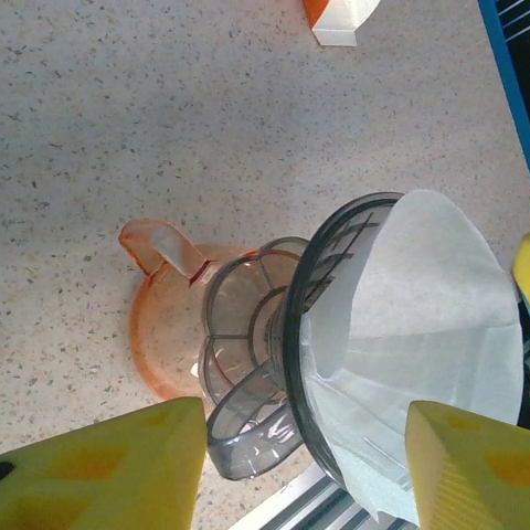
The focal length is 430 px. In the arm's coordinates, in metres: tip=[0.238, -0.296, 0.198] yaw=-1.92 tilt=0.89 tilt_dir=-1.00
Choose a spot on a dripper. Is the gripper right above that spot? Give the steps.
Dripper: at (295, 331)
Going straight down, the gripper lands at: (106, 376)
Error right in the picture ≈ 0.015 m
Error up in the picture ≈ 0.020 m
Picture right, in the arm's axes = (cos(yaw), sin(yaw)) = (cos(-1.92), sin(-1.92)) = (-0.342, -0.940)
Picture up, in the arm's axes = (-sin(yaw), cos(yaw)) = (0.940, -0.342)
Move = error right × picture right + error up × picture up = 0.015 × (-0.342, -0.940) + 0.020 × (0.940, -0.342) = (0.014, -0.021) m
Target = tip + move = (0.238, -0.296) + (0.014, -0.021) = (0.252, -0.317) m
Distance to move = √(0.014² + (-0.021)²) = 0.025 m
Lined up (within 0.02 m)? 0.025 ≥ 0.02, so no
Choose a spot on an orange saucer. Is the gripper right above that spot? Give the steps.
Orange saucer: at (156, 337)
Going straight down, the gripper lands at: (106, 376)
Error right in the picture ≈ 0.026 m
Error up in the picture ≈ 0.022 m
Picture right, in the arm's axes = (cos(yaw), sin(yaw)) = (cos(-1.92), sin(-1.92)) = (-0.342, -0.940)
Picture up, in the arm's axes = (-sin(yaw), cos(yaw)) = (0.940, -0.342)
Move = error right × picture right + error up × picture up = 0.026 × (-0.342, -0.940) + 0.022 × (0.940, -0.342) = (0.012, -0.032) m
Target = tip + move = (0.238, -0.296) + (0.012, -0.032) = (0.250, -0.328) m
Distance to move = √(0.012² + (-0.032)²) = 0.034 m
Lined up (within 0.02 m)? 0.034 ≥ 0.02, so no
